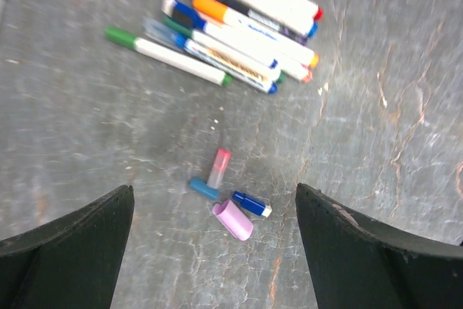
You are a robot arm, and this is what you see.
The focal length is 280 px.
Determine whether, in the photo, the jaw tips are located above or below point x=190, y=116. In the photo, the jaw tips are below point x=190, y=116.
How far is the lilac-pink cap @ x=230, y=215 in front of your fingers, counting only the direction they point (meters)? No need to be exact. Around 0.05 m to go.
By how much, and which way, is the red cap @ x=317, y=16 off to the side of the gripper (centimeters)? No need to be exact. Maybe 9 cm to the right.
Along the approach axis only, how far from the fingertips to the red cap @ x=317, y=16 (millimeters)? 173 mm or so.
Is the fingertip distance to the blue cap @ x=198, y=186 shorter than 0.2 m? Yep.
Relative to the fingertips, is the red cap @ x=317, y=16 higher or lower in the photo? The red cap @ x=317, y=16 is higher in the photo.
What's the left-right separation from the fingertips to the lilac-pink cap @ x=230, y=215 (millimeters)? From here, 15 mm to the right.
